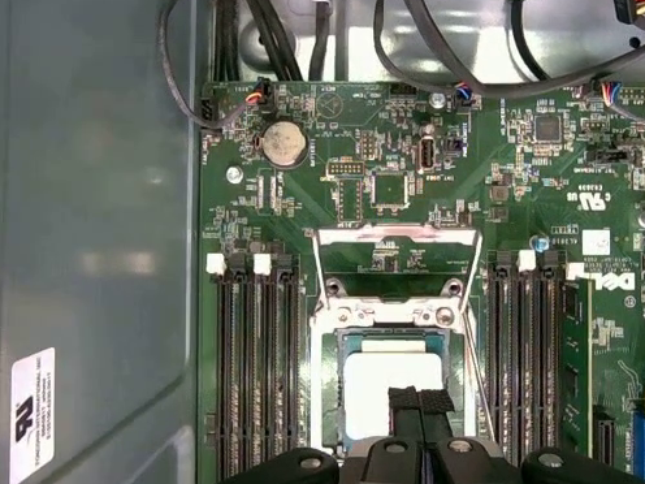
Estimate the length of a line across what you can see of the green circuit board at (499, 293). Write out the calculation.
Physical span: about 15.4 cm
Opposite edges: (499, 100), (499, 433)
Apparent span = 433 - 100 = 333 px
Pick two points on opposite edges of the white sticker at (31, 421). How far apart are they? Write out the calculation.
Physical span: about 3.0 cm
Opposite edges: (31, 355), (31, 474)
Apparent span = 474 - 355 = 119 px
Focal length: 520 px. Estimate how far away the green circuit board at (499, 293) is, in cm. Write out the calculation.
Distance = focal length * physical span / apparent span = 520 * 15.4 / 333 = 24.0 cm
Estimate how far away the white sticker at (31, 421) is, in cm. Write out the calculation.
Distance = focal length * physical span / apparent span = 520 * 3.0 / 119 = 13.1 cm
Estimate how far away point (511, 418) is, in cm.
23.5
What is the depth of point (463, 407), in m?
0.236
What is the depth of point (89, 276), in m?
0.154
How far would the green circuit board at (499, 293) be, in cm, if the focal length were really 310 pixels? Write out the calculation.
Distance = focal length * physical span / apparent span = 310 * 15.4 / 333 = 14.3 cm
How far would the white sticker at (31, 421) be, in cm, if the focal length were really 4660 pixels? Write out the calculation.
Distance = focal length * physical span / apparent span = 4660 * 3.0 / 119 = 117.5 cm
